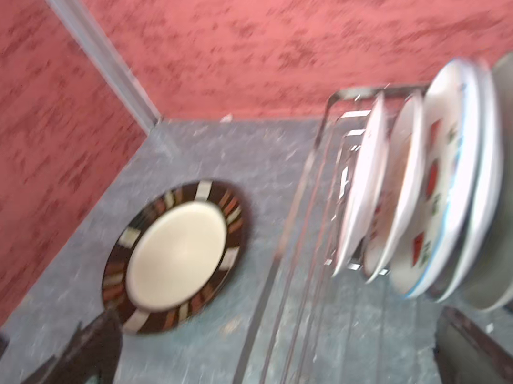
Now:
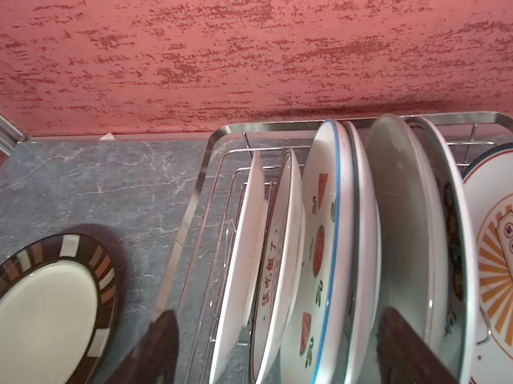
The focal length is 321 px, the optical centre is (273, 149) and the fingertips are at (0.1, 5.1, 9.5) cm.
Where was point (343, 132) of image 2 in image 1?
[469, 64]
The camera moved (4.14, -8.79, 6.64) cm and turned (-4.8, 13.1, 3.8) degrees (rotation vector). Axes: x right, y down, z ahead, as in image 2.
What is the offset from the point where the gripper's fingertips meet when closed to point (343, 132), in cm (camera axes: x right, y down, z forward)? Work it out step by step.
Same point in image 1: (469, 64)
Lens distortion: small
Corrected for the turn = (469, 64) rotated by (4.8, -13.1, -3.8) degrees = (377, 35)
Disparity in y = 35 - 132 = -97 px
Pixels from centre = 35 - 149 = -114 px
Depth = (focal length · move down - pixels from centre · move ahead) / disparity = (321 · (-8.79) - (-114) · 6.64) / (-97) = (-2821.59 - (-756.96)) / (-97) = -2064.63 / (-97) = 21.3 cm
Right of the camera = (x - centre x) · depth / focal length = (343 - 273) · 21.3 / 321 = 4.6 cm
Down from the camera = (y - centre y) · depth / focal length = (132 - 149) · 21.3 / 321 = -1.1 cm
From the fingertips = (right, down, depth) - fingertips = (4.6, -1.1, 21.3) - (0.1, 5.1, 9.5) = (4.5, -6.2, 11.8) cm
Between the fingers? no
